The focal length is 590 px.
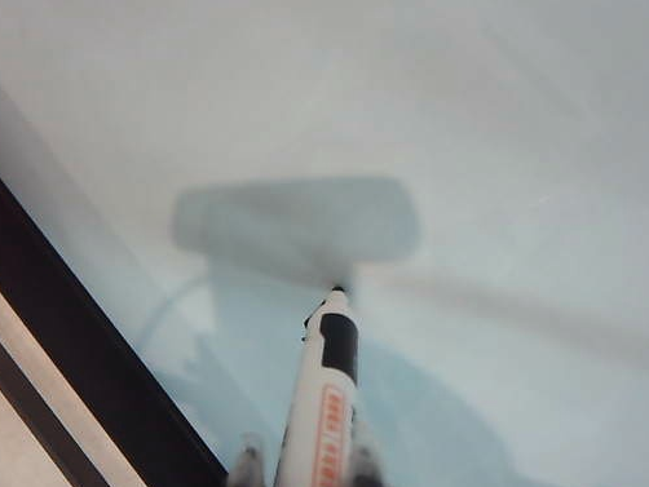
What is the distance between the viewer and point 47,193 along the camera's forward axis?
334 millimetres

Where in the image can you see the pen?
[323, 416]

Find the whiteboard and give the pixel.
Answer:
[521, 80]

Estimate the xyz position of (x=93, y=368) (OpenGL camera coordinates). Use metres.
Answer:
(-0.130, -0.071, -0.344)

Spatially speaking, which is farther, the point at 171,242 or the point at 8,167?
the point at 8,167

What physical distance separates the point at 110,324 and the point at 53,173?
0.312 feet

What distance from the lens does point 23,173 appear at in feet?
1.13

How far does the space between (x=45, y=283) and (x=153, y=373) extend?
0.274 feet

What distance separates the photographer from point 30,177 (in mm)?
341

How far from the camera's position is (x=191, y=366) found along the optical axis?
1.017 ft

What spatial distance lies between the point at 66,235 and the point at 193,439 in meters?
0.14

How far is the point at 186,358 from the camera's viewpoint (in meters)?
0.31

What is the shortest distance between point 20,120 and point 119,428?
17.3cm

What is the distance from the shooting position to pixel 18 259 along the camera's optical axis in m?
0.36

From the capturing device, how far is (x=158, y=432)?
1.122ft

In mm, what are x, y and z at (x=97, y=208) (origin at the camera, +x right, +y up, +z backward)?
(-112, 17, -300)

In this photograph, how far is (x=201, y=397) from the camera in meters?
0.32
